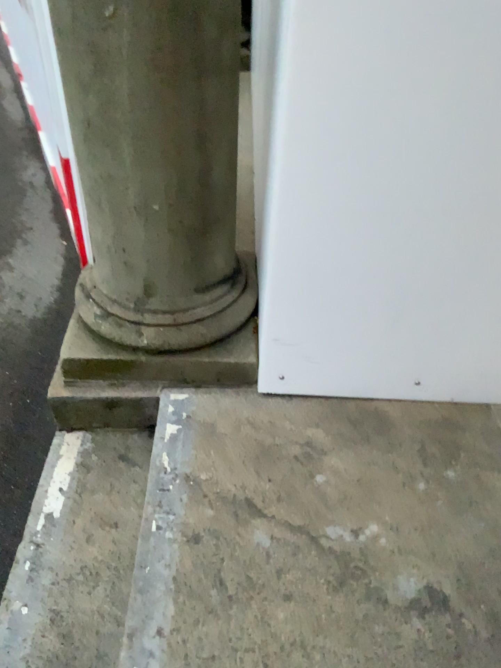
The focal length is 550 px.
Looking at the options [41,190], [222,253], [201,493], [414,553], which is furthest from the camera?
[41,190]

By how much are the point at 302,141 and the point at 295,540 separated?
2.92 ft

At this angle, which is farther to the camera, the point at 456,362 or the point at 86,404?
the point at 86,404

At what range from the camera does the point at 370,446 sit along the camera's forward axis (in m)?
1.49

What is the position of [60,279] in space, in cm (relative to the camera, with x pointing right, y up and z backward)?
(-81, 21, -237)

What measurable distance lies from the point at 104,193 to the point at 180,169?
20cm

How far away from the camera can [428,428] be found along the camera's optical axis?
1.54 meters

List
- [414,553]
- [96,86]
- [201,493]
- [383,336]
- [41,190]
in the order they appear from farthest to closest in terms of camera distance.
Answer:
1. [41,190]
2. [383,336]
3. [201,493]
4. [414,553]
5. [96,86]

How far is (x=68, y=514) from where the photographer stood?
1.48 metres

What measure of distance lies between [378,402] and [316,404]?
0.19 m

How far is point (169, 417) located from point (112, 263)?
0.45 m

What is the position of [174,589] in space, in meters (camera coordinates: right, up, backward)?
(-0.16, -0.57, -1.20)

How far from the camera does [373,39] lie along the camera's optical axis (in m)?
0.99

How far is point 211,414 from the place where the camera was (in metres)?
1.54

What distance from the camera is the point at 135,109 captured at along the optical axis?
118cm

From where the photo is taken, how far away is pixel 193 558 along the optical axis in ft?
4.09

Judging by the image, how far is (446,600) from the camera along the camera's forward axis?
1195 mm

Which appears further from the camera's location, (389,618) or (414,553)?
(414,553)

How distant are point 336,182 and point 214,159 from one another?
34cm

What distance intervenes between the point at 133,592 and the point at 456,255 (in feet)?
3.64

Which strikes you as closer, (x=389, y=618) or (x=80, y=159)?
(x=389, y=618)

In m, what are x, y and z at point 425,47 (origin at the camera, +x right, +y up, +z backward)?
(0.32, 0.51, -1.00)

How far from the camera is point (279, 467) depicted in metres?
1.43
